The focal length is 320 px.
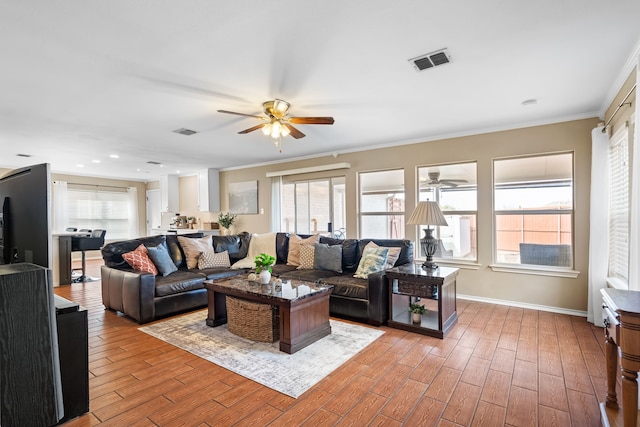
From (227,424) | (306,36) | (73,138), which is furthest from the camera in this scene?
(73,138)

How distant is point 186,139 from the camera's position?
5.18m

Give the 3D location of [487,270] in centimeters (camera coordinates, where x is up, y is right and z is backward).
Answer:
(-83, 245, -465)

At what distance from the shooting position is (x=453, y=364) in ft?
8.77

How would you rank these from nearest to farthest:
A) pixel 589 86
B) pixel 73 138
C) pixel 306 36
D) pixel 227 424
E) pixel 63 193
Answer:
pixel 227 424
pixel 306 36
pixel 589 86
pixel 73 138
pixel 63 193

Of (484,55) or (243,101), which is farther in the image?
(243,101)

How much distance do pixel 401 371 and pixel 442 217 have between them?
1721 millimetres

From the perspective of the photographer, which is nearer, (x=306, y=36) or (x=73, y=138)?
(x=306, y=36)

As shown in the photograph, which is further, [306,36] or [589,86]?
[589,86]

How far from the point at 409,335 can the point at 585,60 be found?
2917 mm

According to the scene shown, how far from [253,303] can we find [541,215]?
3.97m

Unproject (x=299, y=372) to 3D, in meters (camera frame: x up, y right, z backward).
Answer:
(-1.25, -0.16, -2.50)

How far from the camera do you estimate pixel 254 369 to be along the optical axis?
100 inches

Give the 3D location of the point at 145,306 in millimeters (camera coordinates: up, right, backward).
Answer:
(-1057, -1984, -3611)

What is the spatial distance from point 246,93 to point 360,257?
2543 mm

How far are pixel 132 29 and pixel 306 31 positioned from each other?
117 centimetres

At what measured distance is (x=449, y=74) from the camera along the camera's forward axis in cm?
286

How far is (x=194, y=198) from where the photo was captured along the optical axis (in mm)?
9188

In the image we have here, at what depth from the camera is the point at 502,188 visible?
182 inches

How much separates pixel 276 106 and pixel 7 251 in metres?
2.51

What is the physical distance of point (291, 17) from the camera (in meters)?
2.03

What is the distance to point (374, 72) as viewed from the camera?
9.23ft

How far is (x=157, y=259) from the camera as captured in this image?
4156 mm
